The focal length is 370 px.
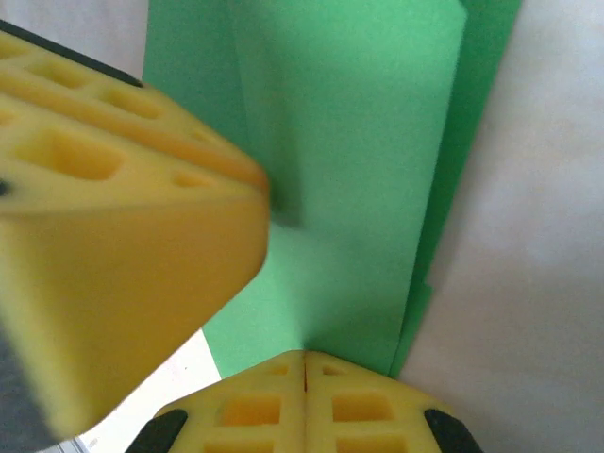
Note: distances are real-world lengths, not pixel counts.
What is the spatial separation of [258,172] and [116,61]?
89 mm

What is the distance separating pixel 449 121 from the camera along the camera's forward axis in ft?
0.203

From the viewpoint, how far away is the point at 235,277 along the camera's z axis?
2.30 inches

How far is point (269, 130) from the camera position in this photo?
8.1 cm

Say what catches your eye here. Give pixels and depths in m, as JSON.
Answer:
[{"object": "sheet", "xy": [349, 142], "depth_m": 0.069}]

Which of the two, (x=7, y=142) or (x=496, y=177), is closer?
(x=7, y=142)

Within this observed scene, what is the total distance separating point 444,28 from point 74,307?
6.2cm

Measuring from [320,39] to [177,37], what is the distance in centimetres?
4.5

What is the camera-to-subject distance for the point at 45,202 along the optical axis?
34 millimetres

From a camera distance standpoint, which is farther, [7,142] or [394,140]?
[394,140]

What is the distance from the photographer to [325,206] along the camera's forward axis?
0.255 feet

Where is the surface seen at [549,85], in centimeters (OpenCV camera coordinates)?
(3.7, -2.1, 5.4)

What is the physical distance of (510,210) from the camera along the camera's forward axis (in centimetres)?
6.0

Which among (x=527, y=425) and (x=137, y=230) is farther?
(x=527, y=425)

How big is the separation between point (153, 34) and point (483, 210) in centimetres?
8.9

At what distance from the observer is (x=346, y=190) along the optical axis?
0.241 feet

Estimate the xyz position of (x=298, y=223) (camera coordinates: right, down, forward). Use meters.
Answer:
(-0.001, -0.002, 0.083)

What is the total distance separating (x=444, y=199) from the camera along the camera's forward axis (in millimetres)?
66
